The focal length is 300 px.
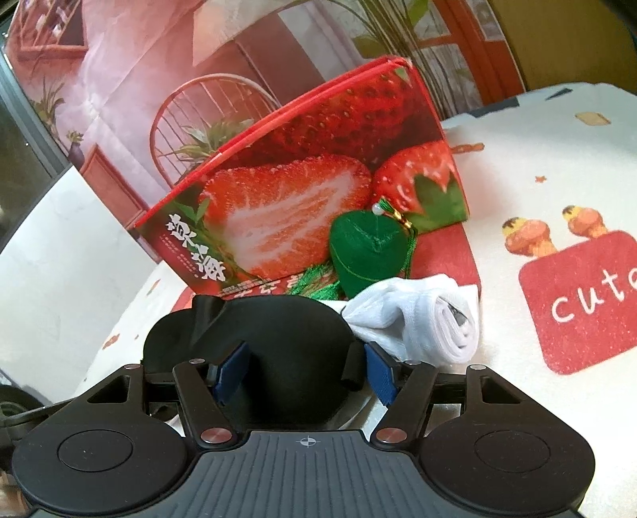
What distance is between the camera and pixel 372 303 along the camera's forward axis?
13.6 centimetres

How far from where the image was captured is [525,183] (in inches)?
7.79

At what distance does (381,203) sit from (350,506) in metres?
0.19

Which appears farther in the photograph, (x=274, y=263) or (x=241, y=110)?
(x=241, y=110)

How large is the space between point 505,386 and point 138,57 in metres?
0.91

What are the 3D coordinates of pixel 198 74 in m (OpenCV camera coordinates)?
(-0.260, -0.491, 0.559)

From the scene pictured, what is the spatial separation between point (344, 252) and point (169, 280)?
1.300ft

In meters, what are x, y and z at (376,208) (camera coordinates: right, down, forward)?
(0.050, -0.049, 0.202)

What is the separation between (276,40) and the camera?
1.586 feet

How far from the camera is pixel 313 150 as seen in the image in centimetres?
20.2

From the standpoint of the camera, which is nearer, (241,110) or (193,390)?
(193,390)

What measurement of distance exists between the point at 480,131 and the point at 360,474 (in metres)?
0.41

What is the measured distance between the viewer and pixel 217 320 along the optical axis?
14.8 centimetres

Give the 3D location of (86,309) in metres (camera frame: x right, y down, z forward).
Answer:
(-0.972, 0.141, 1.044)

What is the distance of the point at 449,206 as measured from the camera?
0.681 ft

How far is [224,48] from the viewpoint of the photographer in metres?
0.51

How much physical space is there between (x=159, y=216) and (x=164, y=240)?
0.109ft

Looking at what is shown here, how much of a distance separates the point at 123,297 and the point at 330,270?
1250 mm

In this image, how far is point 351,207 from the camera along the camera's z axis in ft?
0.75

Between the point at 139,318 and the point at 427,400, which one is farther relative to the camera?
the point at 139,318

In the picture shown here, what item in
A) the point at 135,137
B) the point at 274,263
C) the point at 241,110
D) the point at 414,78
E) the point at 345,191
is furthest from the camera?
the point at 135,137

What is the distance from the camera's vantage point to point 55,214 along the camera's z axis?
92.7 cm

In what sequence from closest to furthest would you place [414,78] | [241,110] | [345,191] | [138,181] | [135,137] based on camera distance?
1. [414,78]
2. [345,191]
3. [241,110]
4. [135,137]
5. [138,181]
